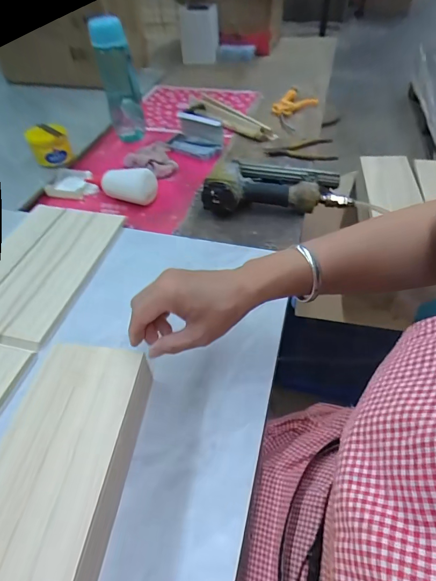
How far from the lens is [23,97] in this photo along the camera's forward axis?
966 millimetres

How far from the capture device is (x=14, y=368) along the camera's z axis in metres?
0.417

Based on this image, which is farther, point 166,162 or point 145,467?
point 166,162

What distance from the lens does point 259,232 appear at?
591 mm

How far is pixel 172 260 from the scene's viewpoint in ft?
1.727

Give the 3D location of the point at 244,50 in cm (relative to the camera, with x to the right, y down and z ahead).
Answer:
(9.5, -87.4, 125.6)

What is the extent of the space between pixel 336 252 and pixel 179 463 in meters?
0.263

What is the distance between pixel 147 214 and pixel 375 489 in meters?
0.576

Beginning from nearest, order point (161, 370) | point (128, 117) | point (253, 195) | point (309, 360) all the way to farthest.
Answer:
point (161, 370)
point (253, 195)
point (128, 117)
point (309, 360)

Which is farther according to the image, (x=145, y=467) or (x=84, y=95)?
(x=84, y=95)

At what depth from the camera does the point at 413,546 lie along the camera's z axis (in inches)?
5.47

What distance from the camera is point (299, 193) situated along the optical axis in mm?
580

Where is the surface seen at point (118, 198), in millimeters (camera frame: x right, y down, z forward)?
(-192, -177, 667)

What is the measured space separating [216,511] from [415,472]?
0.228 m

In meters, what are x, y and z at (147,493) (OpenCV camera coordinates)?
(-0.067, 0.193, 0.329)

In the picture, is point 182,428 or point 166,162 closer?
point 182,428

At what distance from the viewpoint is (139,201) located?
651 mm

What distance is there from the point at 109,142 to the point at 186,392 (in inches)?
27.34

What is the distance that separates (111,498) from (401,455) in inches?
10.61

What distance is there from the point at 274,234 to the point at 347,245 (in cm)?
24.9

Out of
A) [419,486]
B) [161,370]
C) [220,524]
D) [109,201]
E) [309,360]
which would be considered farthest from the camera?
[309,360]

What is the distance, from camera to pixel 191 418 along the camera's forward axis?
374mm

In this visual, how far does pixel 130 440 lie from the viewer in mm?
350
